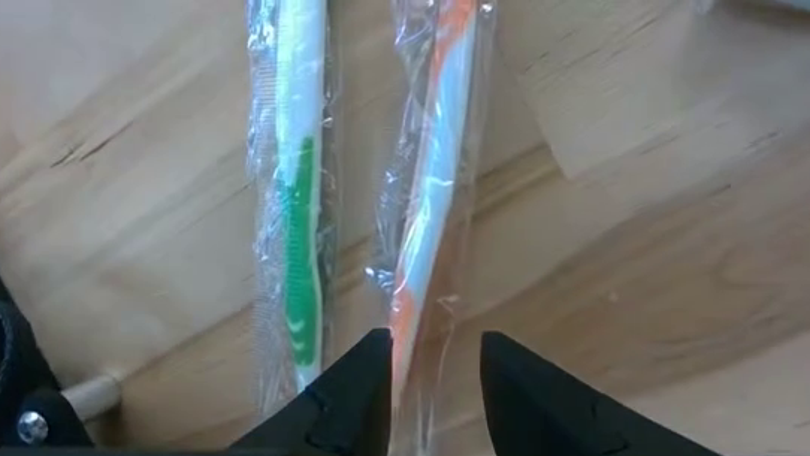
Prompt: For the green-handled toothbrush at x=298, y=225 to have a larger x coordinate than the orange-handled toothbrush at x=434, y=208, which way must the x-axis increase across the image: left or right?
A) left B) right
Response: A

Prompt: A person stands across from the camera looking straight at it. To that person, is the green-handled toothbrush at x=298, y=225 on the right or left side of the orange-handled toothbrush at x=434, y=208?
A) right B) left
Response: A

